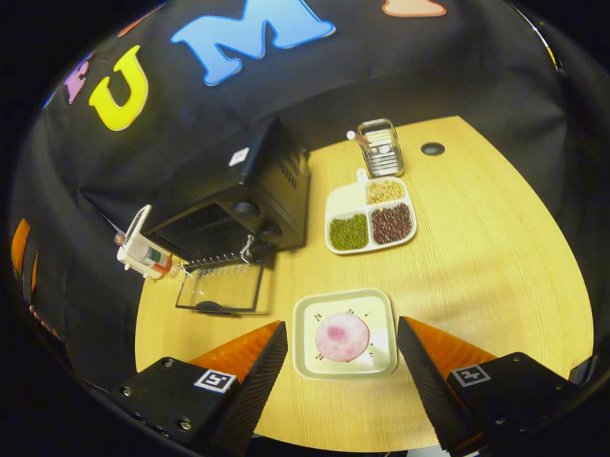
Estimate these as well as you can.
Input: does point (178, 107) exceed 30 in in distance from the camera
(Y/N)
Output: N
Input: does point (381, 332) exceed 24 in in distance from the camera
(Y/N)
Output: N
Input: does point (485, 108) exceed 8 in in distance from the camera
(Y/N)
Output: Y
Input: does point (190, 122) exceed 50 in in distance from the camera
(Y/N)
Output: N
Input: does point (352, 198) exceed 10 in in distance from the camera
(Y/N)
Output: Y
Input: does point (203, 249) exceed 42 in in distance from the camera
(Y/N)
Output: N
